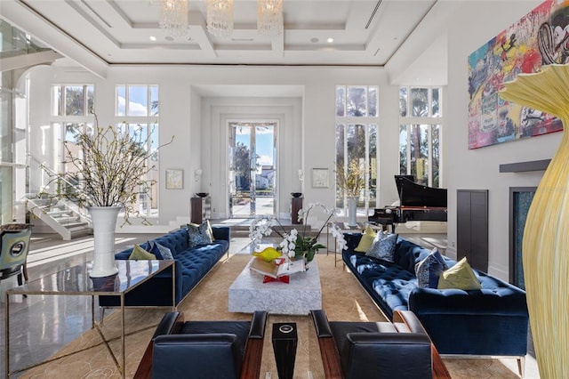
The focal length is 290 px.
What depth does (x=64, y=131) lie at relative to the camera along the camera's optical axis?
9266mm

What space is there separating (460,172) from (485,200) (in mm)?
852

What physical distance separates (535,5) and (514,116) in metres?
1.34

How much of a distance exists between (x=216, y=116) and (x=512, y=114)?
853 centimetres

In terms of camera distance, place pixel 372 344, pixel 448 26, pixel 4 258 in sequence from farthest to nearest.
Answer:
pixel 448 26 > pixel 4 258 > pixel 372 344

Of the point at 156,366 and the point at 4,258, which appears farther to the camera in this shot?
the point at 4,258

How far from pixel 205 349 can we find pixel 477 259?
16.0ft

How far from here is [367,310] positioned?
129 inches

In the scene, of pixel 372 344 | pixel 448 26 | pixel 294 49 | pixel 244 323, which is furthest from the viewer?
pixel 294 49

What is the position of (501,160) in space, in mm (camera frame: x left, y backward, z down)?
(-3107, -4156, -413)

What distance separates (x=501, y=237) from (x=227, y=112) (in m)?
8.66

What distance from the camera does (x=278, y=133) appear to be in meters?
10.3

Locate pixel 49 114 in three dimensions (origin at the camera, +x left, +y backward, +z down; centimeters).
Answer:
(742, -918, -237)

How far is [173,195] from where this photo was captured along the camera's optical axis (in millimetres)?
8930

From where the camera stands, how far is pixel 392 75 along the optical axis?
338 inches

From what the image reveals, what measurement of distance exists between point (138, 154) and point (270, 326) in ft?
6.76

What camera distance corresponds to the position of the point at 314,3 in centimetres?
610

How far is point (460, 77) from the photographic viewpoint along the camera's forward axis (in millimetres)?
5121

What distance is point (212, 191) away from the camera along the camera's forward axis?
1023 cm

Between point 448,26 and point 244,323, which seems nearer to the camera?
point 244,323

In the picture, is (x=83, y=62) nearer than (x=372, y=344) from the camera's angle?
No

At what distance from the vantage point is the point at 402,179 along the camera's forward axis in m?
6.58

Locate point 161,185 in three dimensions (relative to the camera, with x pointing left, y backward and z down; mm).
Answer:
(3788, -8945, -123)
